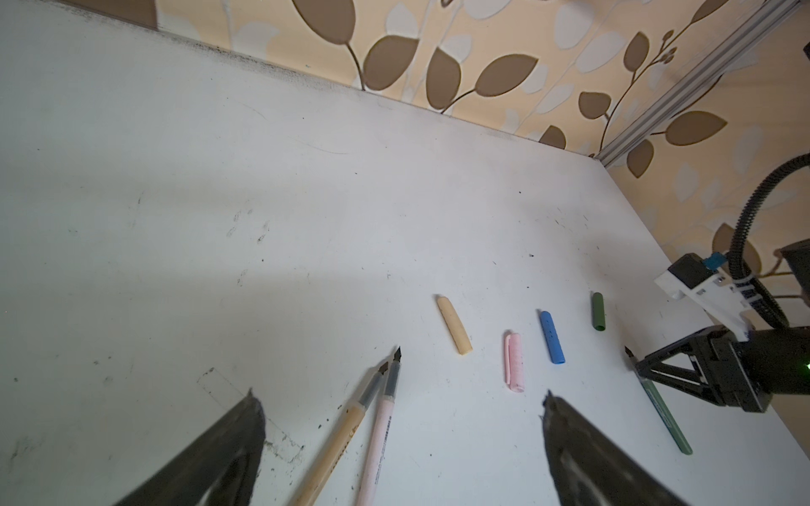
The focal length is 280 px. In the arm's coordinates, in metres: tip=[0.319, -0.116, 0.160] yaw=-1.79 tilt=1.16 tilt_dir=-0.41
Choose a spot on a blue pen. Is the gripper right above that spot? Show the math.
Blue pen: pixel (555, 350)
Spot straight below the gripper: (318, 454)
Error right in the image ≈ 0.253 m
Error up in the image ≈ 0.098 m
Image right, in the arm's axes = (cos(yaw), sin(yaw)) = (cos(-1.79), sin(-1.79)) = (-0.217, -0.976)
Image up, in the arm's axes = (-sin(yaw), cos(yaw)) = (0.976, -0.217)
Move = error right × image right + error up × image up = 0.253 × (-0.217, -0.976) + 0.098 × (0.976, -0.217) = (0.041, -0.268) m
Target = tip + move = (0.319, -0.116) + (0.041, -0.268) = (0.360, -0.384) m
Distance to move = √(0.041² + (-0.268)²) = 0.271 m
Lined up (within 0.02 m)? 0.271 ≥ 0.02, so no
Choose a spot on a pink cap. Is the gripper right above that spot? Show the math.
Pink cap: pixel (513, 350)
Spot straight below the gripper: (318, 454)
Error right in the image ≈ 0.190 m
Error up in the image ≈ 0.090 m
Image right, in the arm's axes = (cos(yaw), sin(yaw)) = (cos(-1.79), sin(-1.79)) = (-0.217, -0.976)
Image up, in the arm's axes = (-sin(yaw), cos(yaw)) = (0.976, -0.217)
Move = error right × image right + error up × image up = 0.190 × (-0.217, -0.976) + 0.090 × (0.976, -0.217) = (0.047, -0.205) m
Target = tip + move = (0.319, -0.116) + (0.047, -0.205) = (0.366, -0.321) m
Distance to move = √(0.047² + (-0.205)²) = 0.210 m
Lined up (within 0.02 m)? 0.210 ≥ 0.02, so no
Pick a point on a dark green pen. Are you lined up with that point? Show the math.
Dark green pen: pixel (648, 383)
Spot straight below the gripper: (318, 454)
Error right in the image ≈ 0.412 m
Error up in the image ≈ 0.078 m
Image right, in the arm's axes = (cos(yaw), sin(yaw)) = (cos(-1.79), sin(-1.79)) = (-0.217, -0.976)
Image up, in the arm's axes = (-sin(yaw), cos(yaw)) = (0.976, -0.217)
Move = error right × image right + error up × image up = 0.412 × (-0.217, -0.976) + 0.078 × (0.976, -0.217) = (-0.013, -0.419) m
Target = tip + move = (0.319, -0.116) + (-0.013, -0.419) = (0.306, -0.535) m
Distance to move = √((-0.013)² + (-0.419)²) = 0.419 m
Lined up (within 0.02 m)? 0.419 ≥ 0.02, so no
